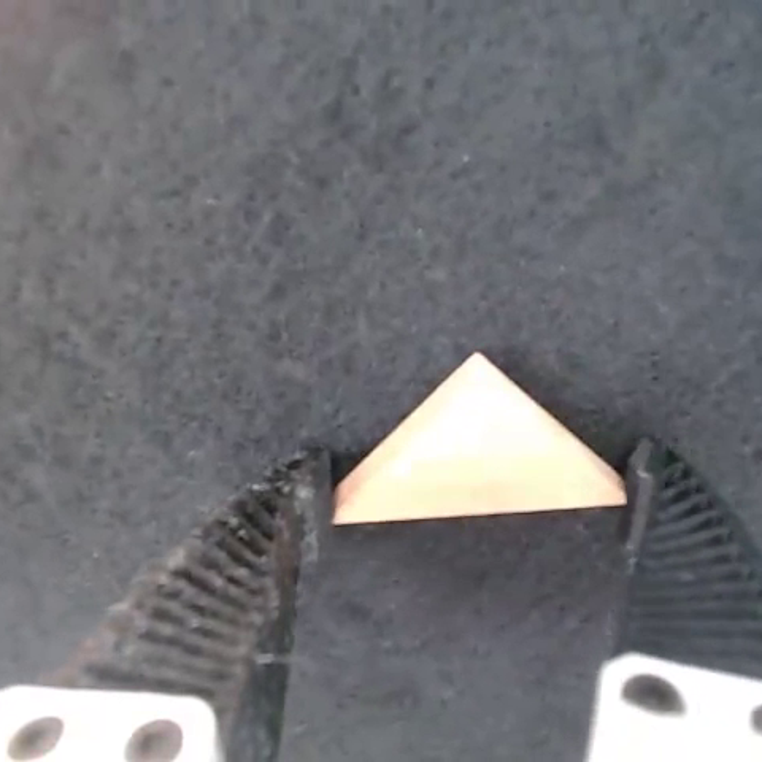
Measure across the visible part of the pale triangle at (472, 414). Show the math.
Real size: about 2.4 cm
Endpoints: (469, 358), (479, 515)
Apparent size = sqrt((479 - 469)^2 + (515 - 358)^2) = 157 px
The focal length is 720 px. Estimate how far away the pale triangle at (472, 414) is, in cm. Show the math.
Depth = focal length * real size / apparent size = 720 * 2.4 / 157 = 11.0 cm
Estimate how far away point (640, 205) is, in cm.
10.0
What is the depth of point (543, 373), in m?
0.111
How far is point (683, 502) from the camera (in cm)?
10.4
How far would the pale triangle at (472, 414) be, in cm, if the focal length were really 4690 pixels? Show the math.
Depth = focal length * real size / apparent size = 4690 * 2.4 / 157 = 71.7 cm
